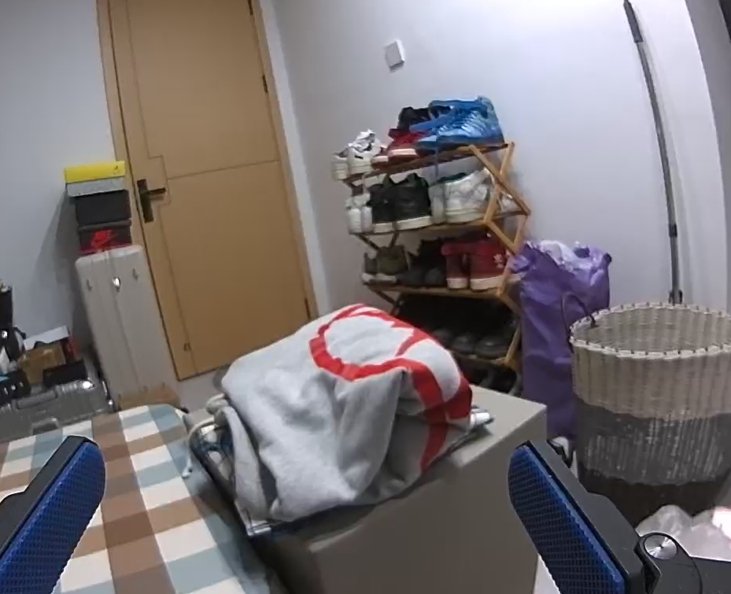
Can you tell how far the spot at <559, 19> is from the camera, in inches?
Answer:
Depth: 41.0in.
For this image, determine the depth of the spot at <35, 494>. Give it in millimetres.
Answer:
Roughly 74mm.
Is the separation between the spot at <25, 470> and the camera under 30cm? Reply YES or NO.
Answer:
NO
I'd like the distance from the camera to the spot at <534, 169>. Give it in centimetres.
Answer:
I'd estimate 126.2cm.
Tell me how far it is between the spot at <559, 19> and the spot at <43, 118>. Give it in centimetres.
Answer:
approx 195.4cm
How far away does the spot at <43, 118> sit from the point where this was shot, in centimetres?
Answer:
It's roughly 162.3cm from the lens.
